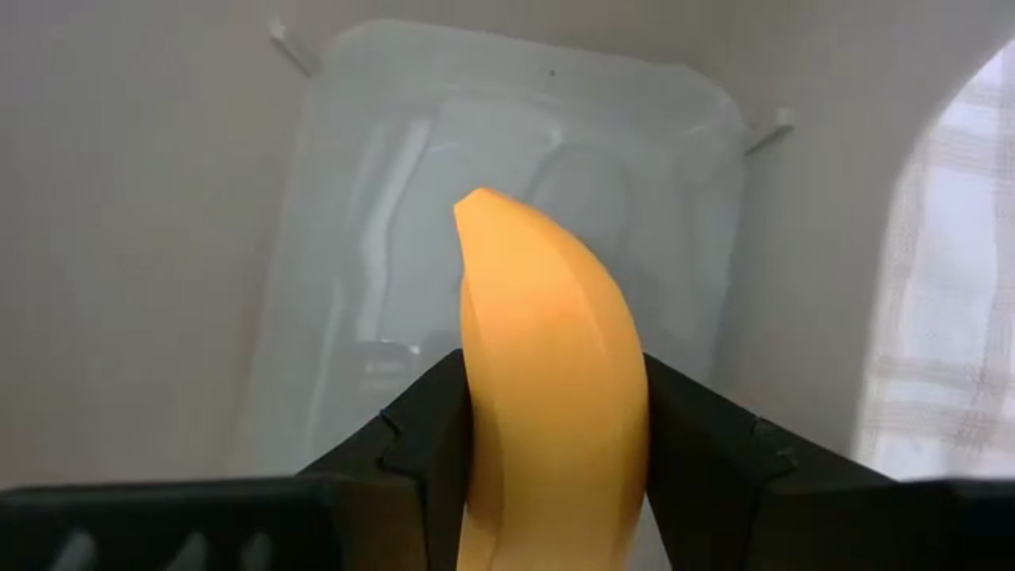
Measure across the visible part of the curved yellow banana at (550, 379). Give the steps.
Physical span ~ 3.1 cm
Edges: (466, 380), (646, 379)
Apparent span = sqrt((646 - 466)**2 + (380 - 379)**2) = 180 px
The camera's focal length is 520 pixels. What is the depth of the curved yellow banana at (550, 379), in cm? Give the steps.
Distance = focal length * physical span / apparent span = 520 * 3.1 / 180 = 9.0 cm
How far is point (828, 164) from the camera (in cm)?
11.7
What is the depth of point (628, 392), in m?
0.085
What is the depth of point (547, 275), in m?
0.090
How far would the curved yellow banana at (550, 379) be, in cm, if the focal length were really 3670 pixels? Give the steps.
Distance = focal length * physical span / apparent span = 3670 * 3.1 / 180 = 63.2 cm
